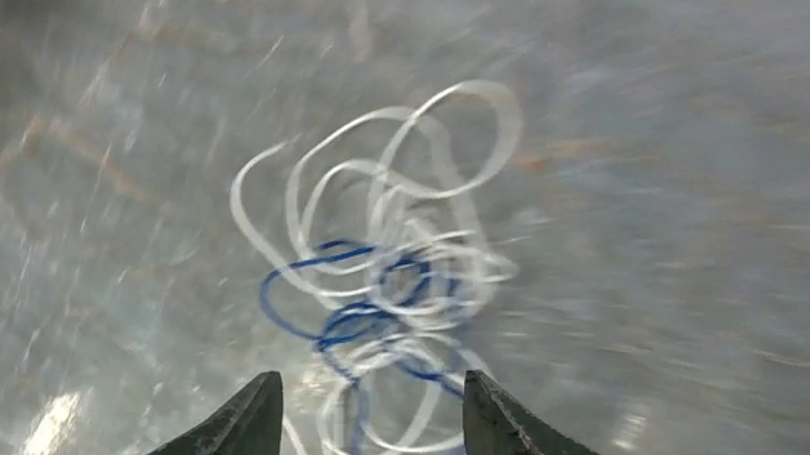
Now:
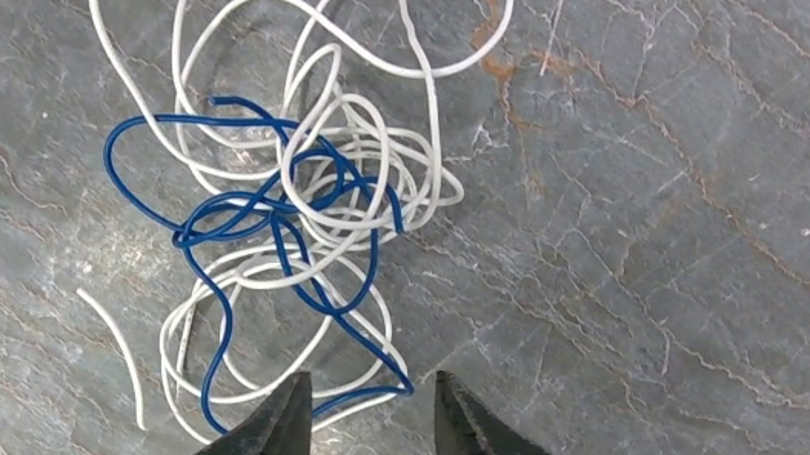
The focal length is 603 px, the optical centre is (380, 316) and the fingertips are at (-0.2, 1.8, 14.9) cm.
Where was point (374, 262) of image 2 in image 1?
[460, 333]
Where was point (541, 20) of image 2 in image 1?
[554, 119]
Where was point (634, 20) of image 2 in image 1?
[632, 97]
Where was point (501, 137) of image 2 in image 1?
[546, 214]
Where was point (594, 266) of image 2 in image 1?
[652, 298]
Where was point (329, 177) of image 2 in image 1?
[418, 278]
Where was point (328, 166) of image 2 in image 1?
[416, 270]
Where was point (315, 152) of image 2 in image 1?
[400, 263]
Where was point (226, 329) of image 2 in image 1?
[360, 406]
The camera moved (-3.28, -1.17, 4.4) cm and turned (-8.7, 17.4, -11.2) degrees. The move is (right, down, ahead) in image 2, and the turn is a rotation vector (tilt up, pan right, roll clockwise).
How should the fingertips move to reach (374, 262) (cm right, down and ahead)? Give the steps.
In image 1: (460, 333)
Lens distortion: small
Corrected for the turn = (460, 333) rotated by (8.7, -17.4, 11.2) degrees = (280, 238)
Shift in x = 280 − 374 = -94 px
Pixels from centre = 280 − 380 = -100 px
Depth = (focal length × move right − pixels from centre × move ahead) ÷ shift = (603 × (-3.28) − (-100) × 4.4) ÷ (-94) = (-1977.84 − (-440)) ÷ (-94) = -1537.84 ÷ (-94) = 16.4 cm
Right of the camera = (x − centre x) × depth ÷ focal length = (374 − 380) × 16.4 ÷ 603 = -0.2 cm
Down from the camera = (y − centre y) × depth ÷ focal length = (262 − 316) × 16.4 ÷ 603 = -1.5 cm
Offset = (right, down, depth) − fingertips = (-0.2, -1.5, 16.4) − (-0.2, 1.8, 14.9) = (0.0, -3.3, 1.5) cm
Between the fingers? no
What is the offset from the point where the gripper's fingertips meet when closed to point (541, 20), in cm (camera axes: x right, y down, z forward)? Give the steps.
In image 1: (554, 119)
Lens distortion: small
Corrected for the turn = (554, 119) rotated by (8.7, -17.4, 11.2) degrees = (415, 46)
Shift in x = 415 − 541 = -126 px
Pixels from centre = 415 − 380 = 35 px
Depth = (focal length × move right − pixels from centre × move ahead) ÷ shift = (603 × (-3.28) − 35 × 4.4) ÷ (-126) = (-1977.84 − 154) ÷ (-126) = -2131.84 ÷ (-126) = 16.9 cm
Right of the camera = (x − centre x) × depth ÷ focal length = (541 − 380) × 16.9 ÷ 603 = 4.5 cm
Down from the camera = (y − centre y) × depth ÷ focal length = (20 − 316) × 16.9 ÷ 603 = -8.3 cm
Offset = (right, down, depth) − fingertips = (4.5, -8.3, 16.9) − (-0.2, 1.8, 14.9) = (4.7, -10.1, 2.0) cm
Between the fingers? no
